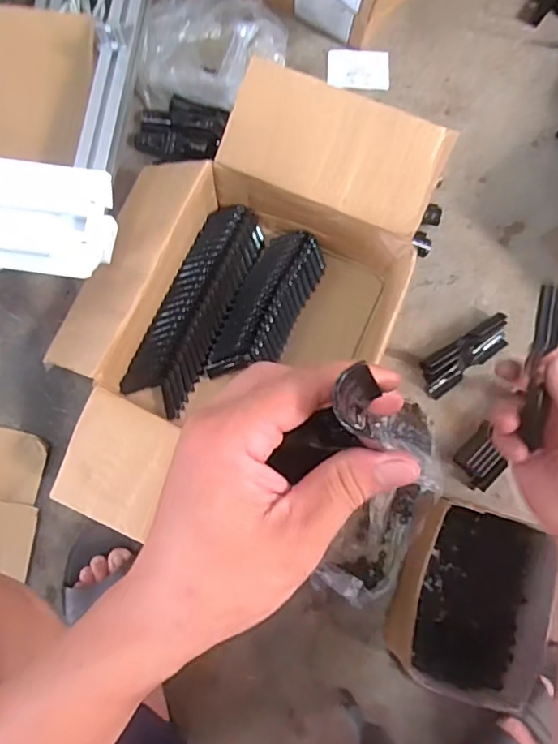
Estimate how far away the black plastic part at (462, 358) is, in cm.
72.3
